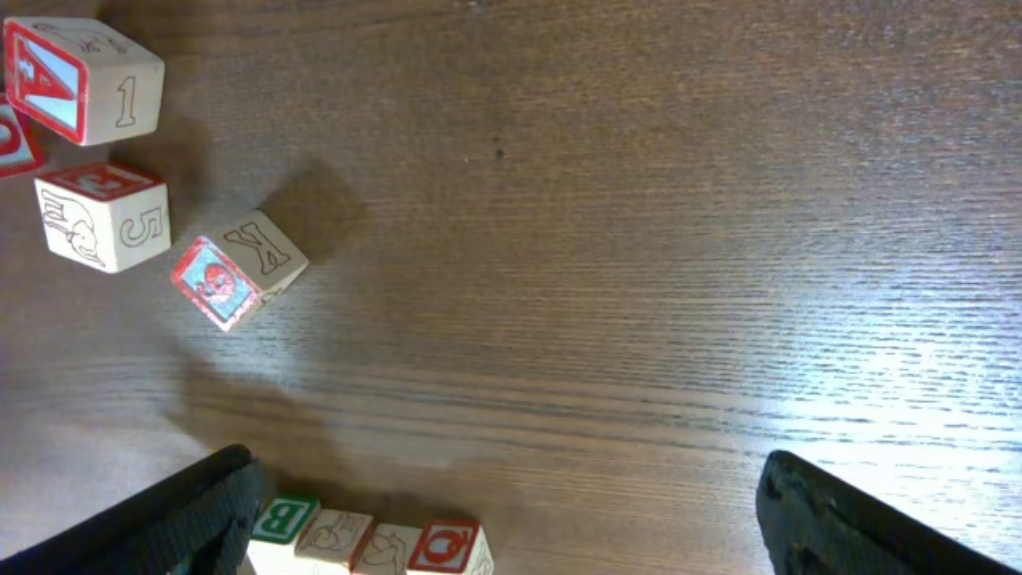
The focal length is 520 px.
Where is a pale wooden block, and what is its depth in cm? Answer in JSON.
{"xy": [104, 206], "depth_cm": 18.5}
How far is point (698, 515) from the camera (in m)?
0.221
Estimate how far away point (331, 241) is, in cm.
20.4
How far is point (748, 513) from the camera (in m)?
0.214
